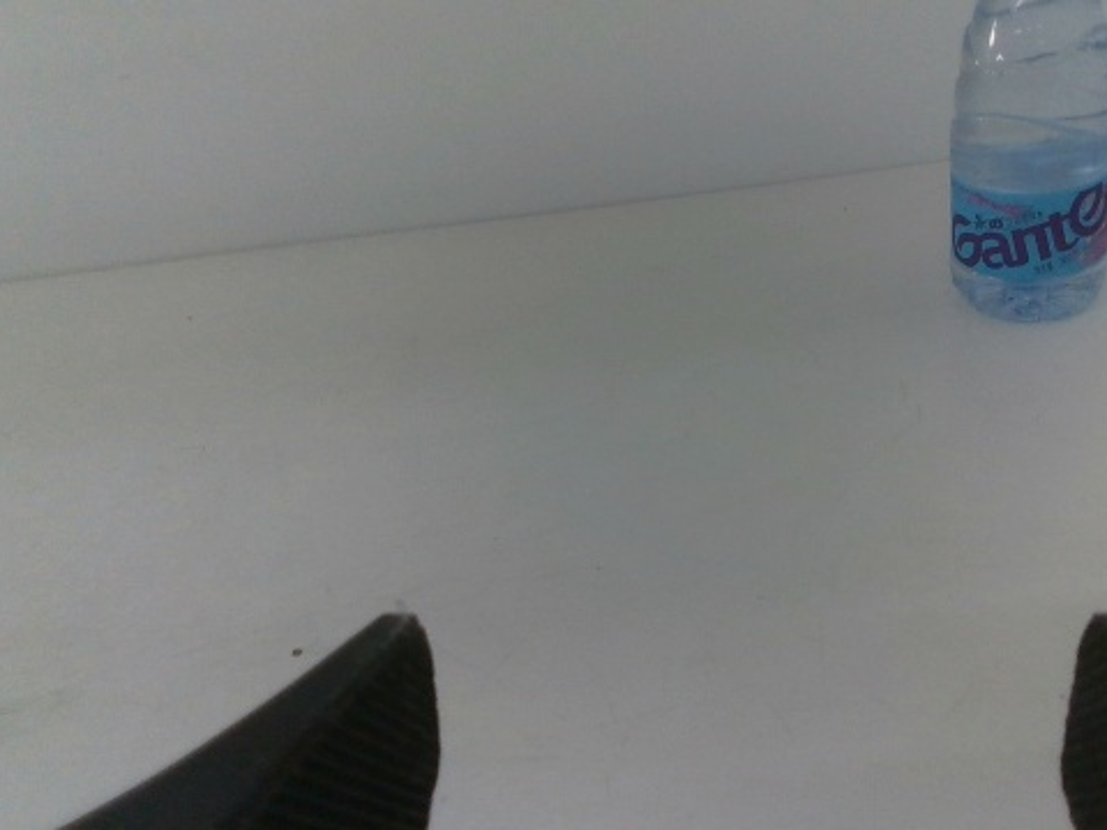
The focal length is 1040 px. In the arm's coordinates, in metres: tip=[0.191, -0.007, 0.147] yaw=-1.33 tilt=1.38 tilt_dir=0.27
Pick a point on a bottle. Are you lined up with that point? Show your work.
Bottle: at (1036, 79)
Going straight down, the gripper lands: below the image
Gap right in the image ≈ 0.122 m
Gap up in the image ≈ 0.329 m
Image right, in the arm's axes = (cos(yaw), sin(yaw)) = (cos(-1.33), sin(-1.33)) = (0.238, -0.971)
Image up, in the arm's axes = (-sin(yaw), cos(yaw)) = (0.971, 0.238)
Move = gap right · image right + gap up · image up = 0.122 · (0.238, -0.971) + 0.329 · (0.971, 0.238) = (0.348, -0.040) m
Target = tip + move = (0.191, -0.007) + (0.348, -0.040) = (0.539, -0.047) m
Distance to move = √(0.348² + (-0.040)²) = 0.350 m
Lined up (within 0.02 m)? 0.350 ≥ 0.02, so no
